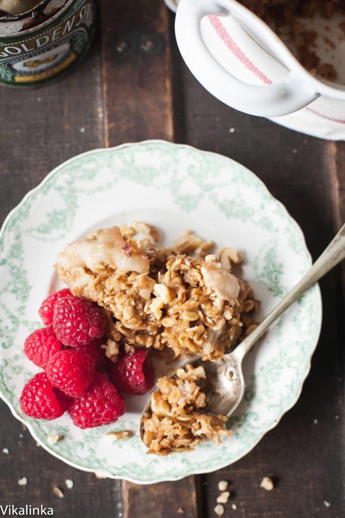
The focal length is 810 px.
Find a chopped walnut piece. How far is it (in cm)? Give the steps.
Pixel: (187, 242)
Edges: (173, 247), (200, 238)
Size in pixels = √((200 - 173)² + (247 - 238)²) = 28 px
Real size ≈ 1.4 cm
Depth = focal length × real size / size in pixels = 810 × 1.4 / 28 = 40.5 cm
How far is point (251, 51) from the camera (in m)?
0.351
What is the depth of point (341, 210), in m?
0.428
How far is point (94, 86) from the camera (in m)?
0.434
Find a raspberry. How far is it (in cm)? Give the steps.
Pixel: (97, 404)
Edges: (74, 424), (115, 389)
Size in pixels = √((115 - 74)² + (424 - 389)²) = 54 px
Real size ≈ 2.6 cm
Depth = focal length × real size / size in pixels = 810 × 2.6 / 54 = 39.0 cm
